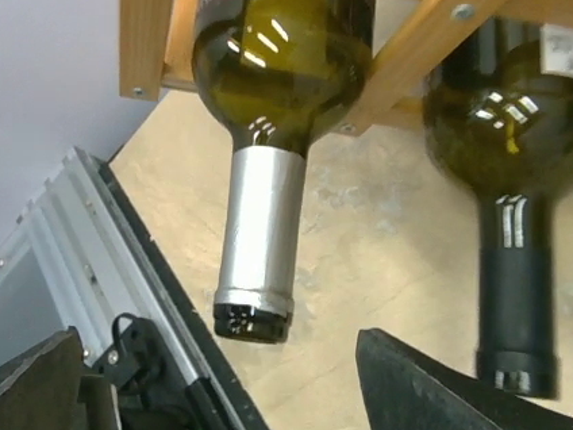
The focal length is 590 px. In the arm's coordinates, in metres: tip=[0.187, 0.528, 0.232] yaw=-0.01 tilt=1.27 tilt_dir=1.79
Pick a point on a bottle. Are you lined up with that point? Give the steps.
Bottle: pixel (283, 26)
Where the gripper would land if lowered straight down: (461, 413)
Offset right in the image ≈ 0.008 m (measured parallel to the ground, though from here the point appears left of the landing spot)
Offset up in the image ≈ 0.120 m
Image right, in the arm's axes = (cos(yaw), sin(yaw)) = (cos(-0.01), sin(-0.01)) = (1.000, -0.010)
Image up, in the arm's axes = (-sin(yaw), cos(yaw)) = (0.010, 1.000)
Move = offset right × image right + offset up × image up = 0.008 × (1.000, -0.010) + 0.120 × (0.010, 1.000) = (0.009, 0.120) m
Target = tip + move = (0.187, 0.528) + (0.009, 0.120) = (0.196, 0.648) m
Length of the move = √(0.009² + 0.120²) = 0.120 m
Lined up (within 0.02 m)? 0.120 ≥ 0.02, so no
